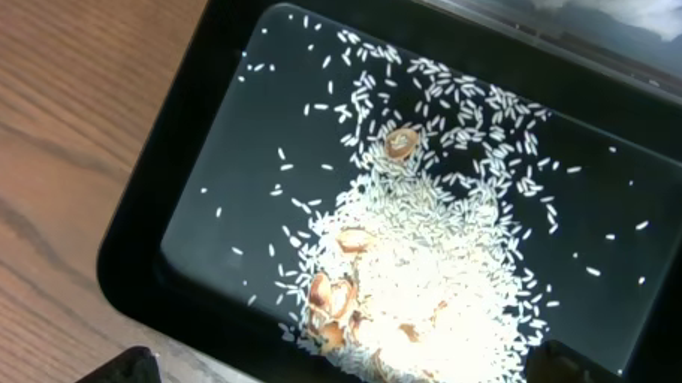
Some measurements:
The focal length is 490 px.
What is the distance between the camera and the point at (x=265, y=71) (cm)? About 26.4 cm
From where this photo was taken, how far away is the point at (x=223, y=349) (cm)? About 23.1 cm
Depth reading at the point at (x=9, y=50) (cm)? About 27.9 cm
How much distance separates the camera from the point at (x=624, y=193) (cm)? About 24.9 cm
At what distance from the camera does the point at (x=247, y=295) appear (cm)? About 25.9 cm
